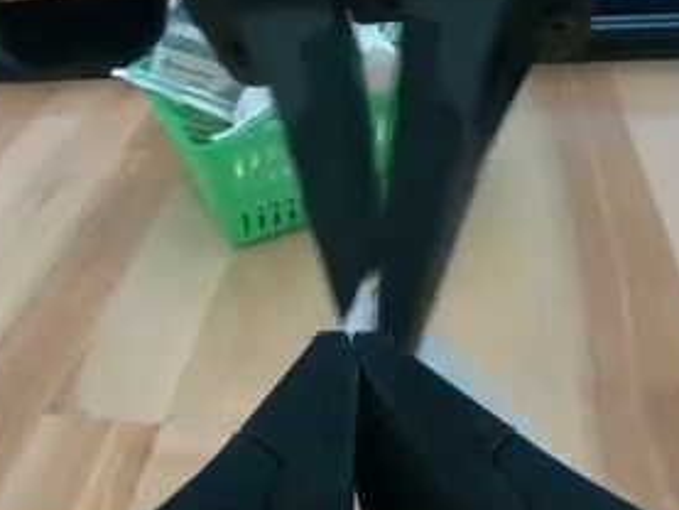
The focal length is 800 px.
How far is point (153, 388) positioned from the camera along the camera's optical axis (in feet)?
0.92

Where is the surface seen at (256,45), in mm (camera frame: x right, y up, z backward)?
(-15, 37, -138)

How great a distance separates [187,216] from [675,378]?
219 millimetres

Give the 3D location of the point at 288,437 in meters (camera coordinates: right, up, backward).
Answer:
(-0.005, -0.017, -0.074)

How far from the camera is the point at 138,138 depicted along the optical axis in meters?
0.45

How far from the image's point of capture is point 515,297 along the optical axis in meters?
0.31

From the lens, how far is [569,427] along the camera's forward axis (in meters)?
0.25

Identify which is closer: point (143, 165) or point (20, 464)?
point (20, 464)

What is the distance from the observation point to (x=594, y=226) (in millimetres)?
343

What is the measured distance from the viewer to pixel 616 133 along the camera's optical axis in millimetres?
408

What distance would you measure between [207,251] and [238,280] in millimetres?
28

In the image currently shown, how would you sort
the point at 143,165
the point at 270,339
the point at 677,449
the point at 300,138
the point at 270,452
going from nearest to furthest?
the point at 270,452
the point at 300,138
the point at 677,449
the point at 270,339
the point at 143,165

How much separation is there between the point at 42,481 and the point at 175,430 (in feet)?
0.15

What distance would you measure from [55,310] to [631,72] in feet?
1.14

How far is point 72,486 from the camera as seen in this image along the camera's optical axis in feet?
0.81

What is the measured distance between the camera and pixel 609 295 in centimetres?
30.5

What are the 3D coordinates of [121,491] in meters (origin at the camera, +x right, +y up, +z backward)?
(-0.068, -0.074, -0.244)

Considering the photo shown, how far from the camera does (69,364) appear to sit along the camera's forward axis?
0.29m

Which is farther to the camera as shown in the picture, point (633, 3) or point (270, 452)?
point (633, 3)

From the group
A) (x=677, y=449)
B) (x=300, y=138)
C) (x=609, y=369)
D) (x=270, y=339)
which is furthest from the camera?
(x=270, y=339)

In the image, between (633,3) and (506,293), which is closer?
(506,293)

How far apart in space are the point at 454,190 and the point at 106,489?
16.4 cm
